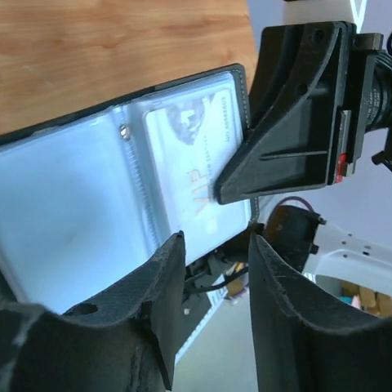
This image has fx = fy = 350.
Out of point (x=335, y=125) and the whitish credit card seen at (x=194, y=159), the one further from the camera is point (x=335, y=125).
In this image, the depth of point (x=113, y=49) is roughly 38.7 centimetres.
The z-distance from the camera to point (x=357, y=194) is 71.3 centimetres.
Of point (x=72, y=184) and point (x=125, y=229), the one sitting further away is point (x=125, y=229).
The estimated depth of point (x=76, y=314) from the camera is 6.9 centimetres.
